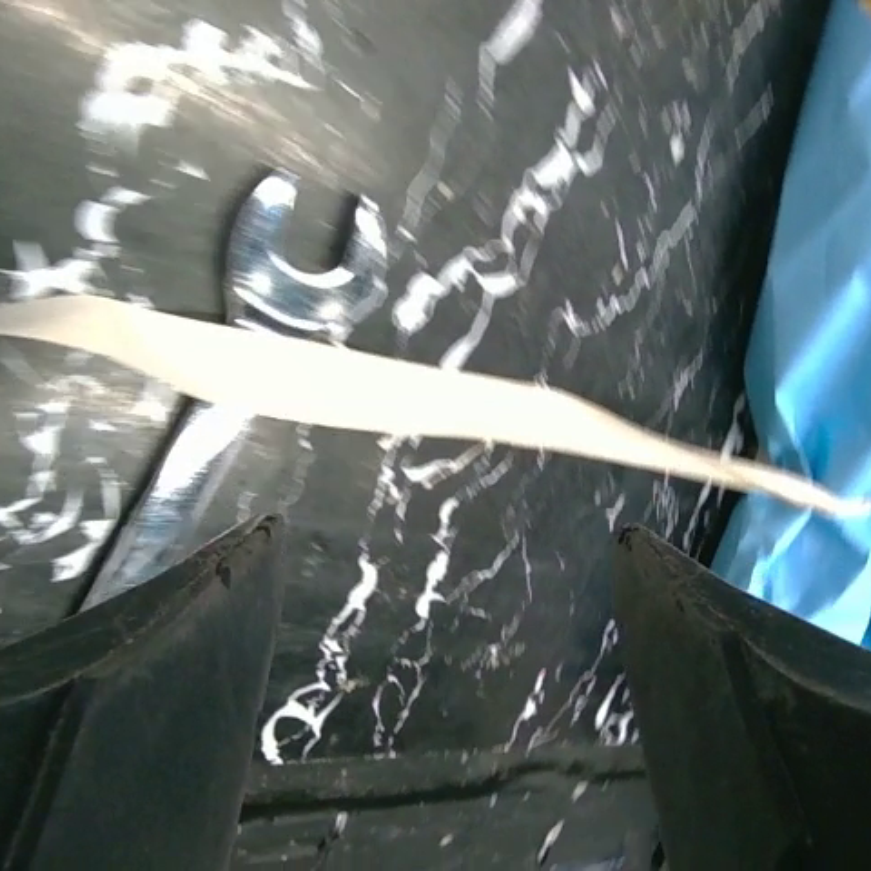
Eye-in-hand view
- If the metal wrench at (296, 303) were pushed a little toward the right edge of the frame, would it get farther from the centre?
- no
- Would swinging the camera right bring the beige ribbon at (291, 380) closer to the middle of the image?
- no
